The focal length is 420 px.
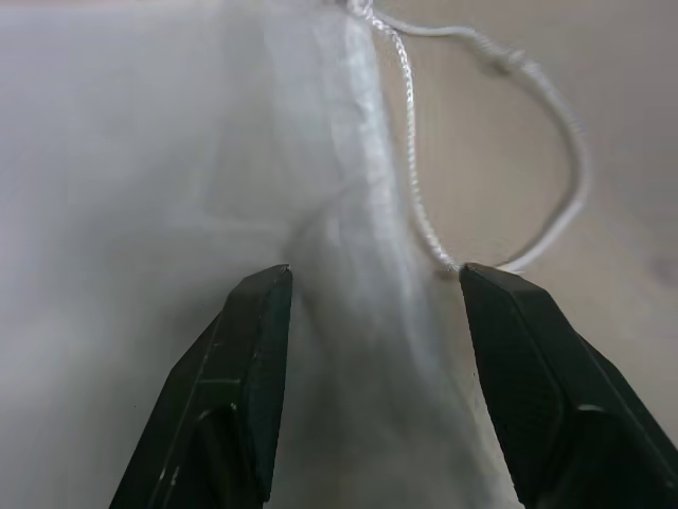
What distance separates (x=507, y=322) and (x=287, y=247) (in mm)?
55

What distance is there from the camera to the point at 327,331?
0.097 metres

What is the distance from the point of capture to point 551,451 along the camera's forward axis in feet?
0.203

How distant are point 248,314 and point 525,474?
2.11 inches

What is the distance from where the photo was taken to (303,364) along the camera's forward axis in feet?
0.314

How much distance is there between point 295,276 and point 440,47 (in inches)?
3.87

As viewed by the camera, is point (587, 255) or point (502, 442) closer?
point (502, 442)

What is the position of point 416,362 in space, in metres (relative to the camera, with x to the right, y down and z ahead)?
(0.017, 0.024, 0.093)

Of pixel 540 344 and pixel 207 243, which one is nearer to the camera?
pixel 540 344

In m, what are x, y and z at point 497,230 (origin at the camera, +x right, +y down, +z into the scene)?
(0.043, -0.007, 0.114)

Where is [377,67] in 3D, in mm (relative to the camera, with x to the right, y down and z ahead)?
(12, -59, 131)

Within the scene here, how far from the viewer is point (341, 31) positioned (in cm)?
13.2

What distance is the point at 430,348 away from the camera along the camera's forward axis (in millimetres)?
95

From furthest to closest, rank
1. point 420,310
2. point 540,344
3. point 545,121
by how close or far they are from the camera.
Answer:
1. point 545,121
2. point 420,310
3. point 540,344

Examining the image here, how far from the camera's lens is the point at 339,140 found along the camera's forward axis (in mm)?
116

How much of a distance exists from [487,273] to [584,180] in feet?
0.211

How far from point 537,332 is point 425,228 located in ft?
0.151

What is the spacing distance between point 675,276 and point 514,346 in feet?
0.268

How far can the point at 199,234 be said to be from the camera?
0.110 meters

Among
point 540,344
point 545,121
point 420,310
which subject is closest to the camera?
point 540,344

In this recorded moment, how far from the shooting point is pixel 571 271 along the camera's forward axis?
11.3 centimetres

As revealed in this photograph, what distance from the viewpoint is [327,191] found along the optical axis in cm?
10.9
